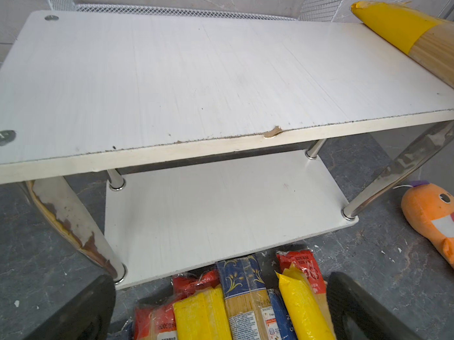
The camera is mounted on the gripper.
- Report the vector from the camera to the white label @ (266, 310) as three numbers in mm, with axes x right, y forward, z up.
= (71, 345, -217)
- Could you work out the 3D offset from the gripper's fingertips to the yellow pack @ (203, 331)? Three numbers please, in mm, along the camera axes: x right, y forward, z up.
= (-26, 226, -179)
